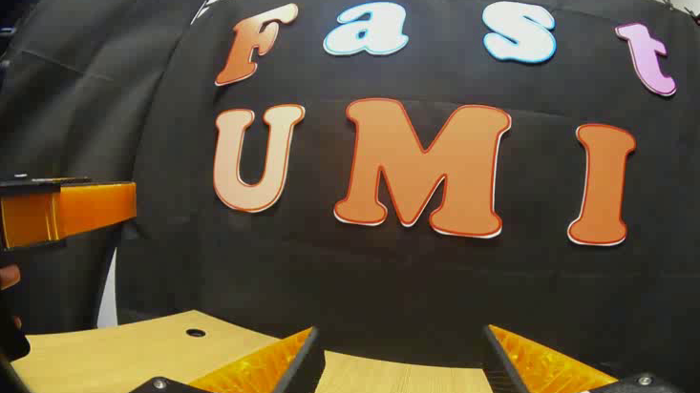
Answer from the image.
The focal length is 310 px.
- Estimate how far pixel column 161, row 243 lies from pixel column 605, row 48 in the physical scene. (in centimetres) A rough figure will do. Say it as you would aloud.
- One hundred forty-two centimetres
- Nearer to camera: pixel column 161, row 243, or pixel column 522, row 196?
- Pixel column 522, row 196
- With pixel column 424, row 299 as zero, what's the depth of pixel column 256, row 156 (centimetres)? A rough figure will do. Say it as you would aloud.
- Fifteen centimetres
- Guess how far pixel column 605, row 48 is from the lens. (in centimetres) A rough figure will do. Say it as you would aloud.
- Forty-eight centimetres
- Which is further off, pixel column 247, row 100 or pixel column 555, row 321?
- Pixel column 247, row 100
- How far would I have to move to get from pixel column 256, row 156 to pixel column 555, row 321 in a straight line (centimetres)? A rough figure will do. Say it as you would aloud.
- Eighty-four centimetres
